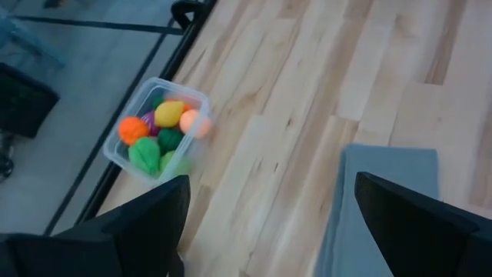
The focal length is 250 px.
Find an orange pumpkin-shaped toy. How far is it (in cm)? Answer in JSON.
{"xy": [134, 130], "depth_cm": 42.1}
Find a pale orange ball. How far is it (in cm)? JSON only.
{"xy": [190, 115], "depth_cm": 42.6}
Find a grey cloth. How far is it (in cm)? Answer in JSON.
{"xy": [350, 258], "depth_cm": 29.3}
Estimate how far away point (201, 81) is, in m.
0.524
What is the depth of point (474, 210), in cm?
28.0
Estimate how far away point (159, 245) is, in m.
0.080
